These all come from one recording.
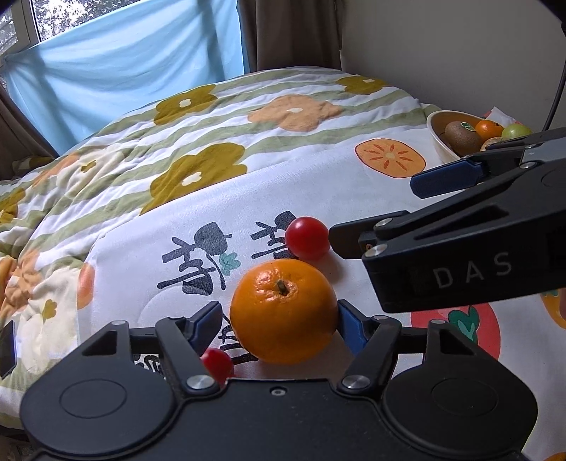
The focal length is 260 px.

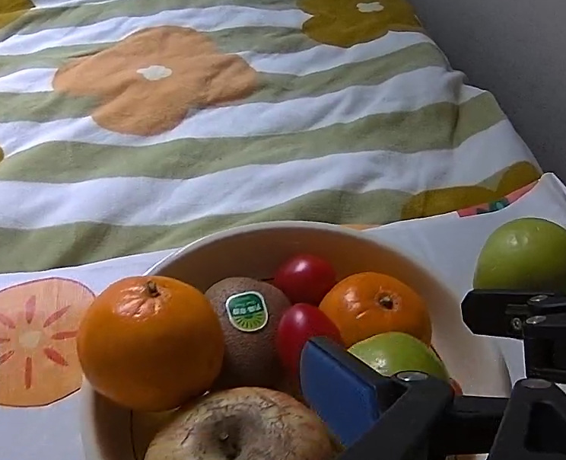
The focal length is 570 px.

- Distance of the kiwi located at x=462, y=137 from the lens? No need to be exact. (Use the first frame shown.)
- 239 mm
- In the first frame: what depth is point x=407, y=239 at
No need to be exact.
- 71 mm
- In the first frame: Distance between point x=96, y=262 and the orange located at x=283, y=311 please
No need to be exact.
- 202 mm
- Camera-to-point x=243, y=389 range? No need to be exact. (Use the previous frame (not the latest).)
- 60 mm
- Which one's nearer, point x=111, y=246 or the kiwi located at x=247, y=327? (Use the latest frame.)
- the kiwi located at x=247, y=327
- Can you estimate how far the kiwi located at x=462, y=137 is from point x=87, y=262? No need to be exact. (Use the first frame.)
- 435 mm
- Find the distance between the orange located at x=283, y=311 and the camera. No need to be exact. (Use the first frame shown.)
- 116 mm
